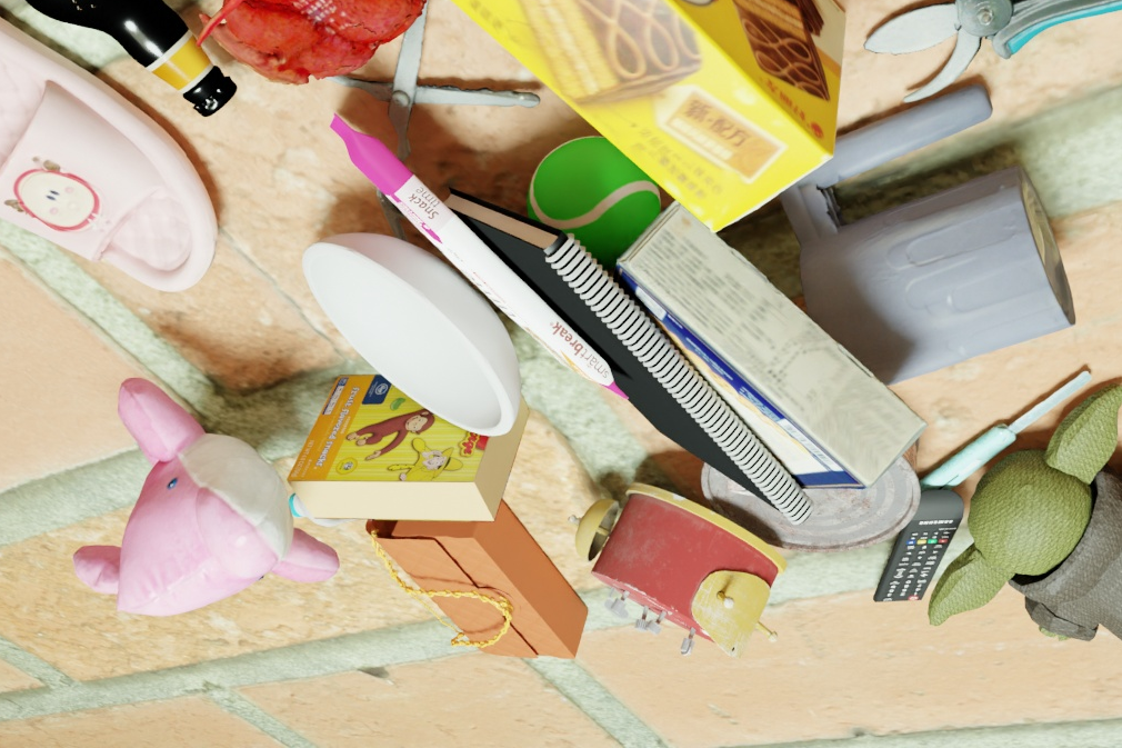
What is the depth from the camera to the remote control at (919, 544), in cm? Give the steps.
Opposite edges: (950, 488), (892, 601)
True size across the line of sight: about 8.5 cm
Apparent size = sqrt((950 - 892)^2 + (601 - 488)^2) = 127 px
Focal length: about 1020 px
Depth = focal length * true size / apparent size = 1020 * 8.5 / 127 = 68.3 cm
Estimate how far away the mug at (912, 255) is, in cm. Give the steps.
Opposite edges: (879, 118), (959, 362)
True size across the line of sight: about 12.1 cm
Apparent size = sqrt((959 - 879)^2 + (362 - 118)^2) = 257 px
Depth = focal length * true size / apparent size = 1020 * 12.1 / 257 = 48.0 cm
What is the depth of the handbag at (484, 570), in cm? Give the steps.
Opposite edges: (367, 523), (575, 654)
True size across the line of sight: about 19.4 cm
Apparent size = sqrt((575 - 367)^2 + (654 - 523)^2) = 246 px
Depth = focal length * true size / apparent size = 1020 * 19.4 / 246 = 80.4 cm
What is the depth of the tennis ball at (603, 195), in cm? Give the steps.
Opposite edges: (545, 157), (639, 236)
True size across the line of sight: about 6.0 cm
Apparent size = sqrt((639 - 545)^2 + (236 - 157)^2) = 123 px
Depth = focal length * true size / apparent size = 1020 * 6.0 / 123 = 49.8 cm
